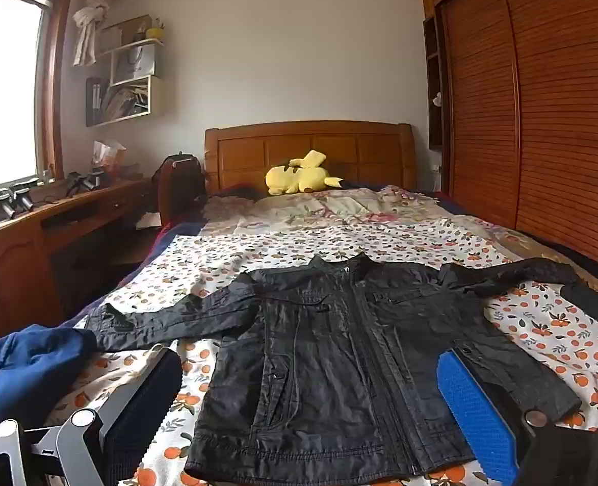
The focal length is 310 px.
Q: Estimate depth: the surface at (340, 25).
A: 193.3 centimeters
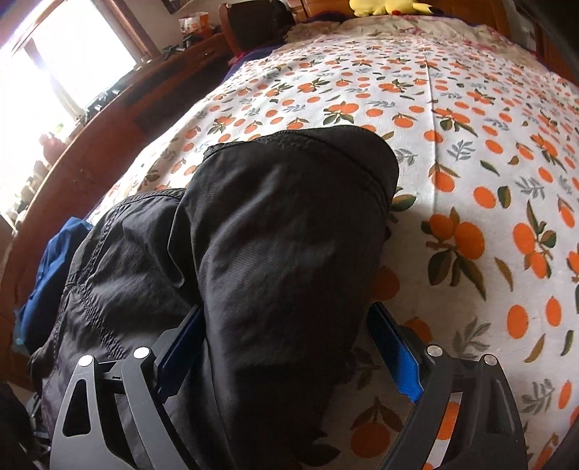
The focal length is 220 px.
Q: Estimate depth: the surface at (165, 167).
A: 30.5 centimeters
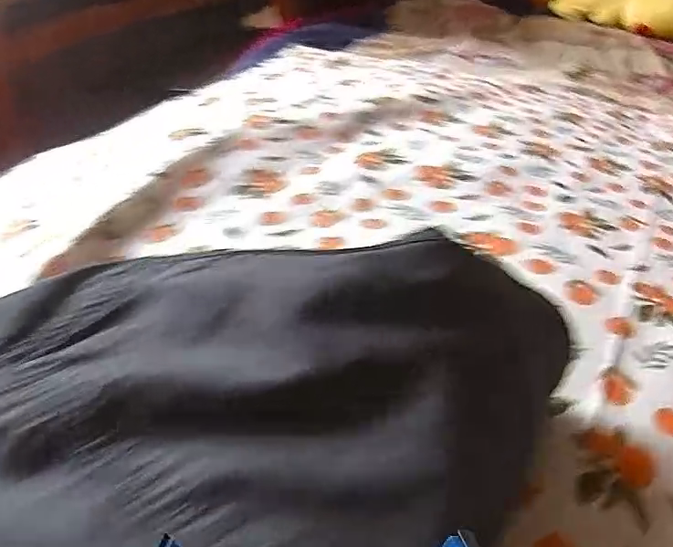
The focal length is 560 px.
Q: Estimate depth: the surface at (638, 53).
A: 112.4 centimeters
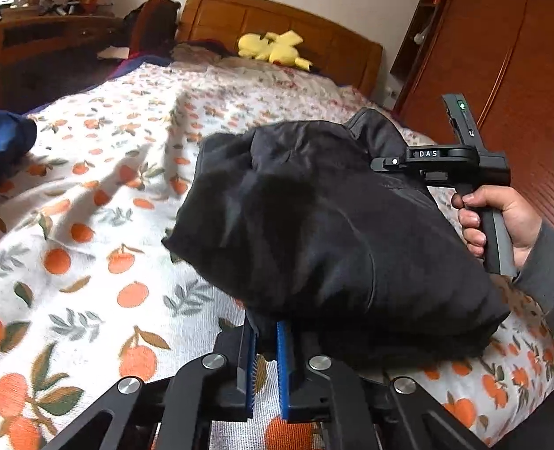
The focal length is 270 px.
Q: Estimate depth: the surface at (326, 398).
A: 6.6 centimeters
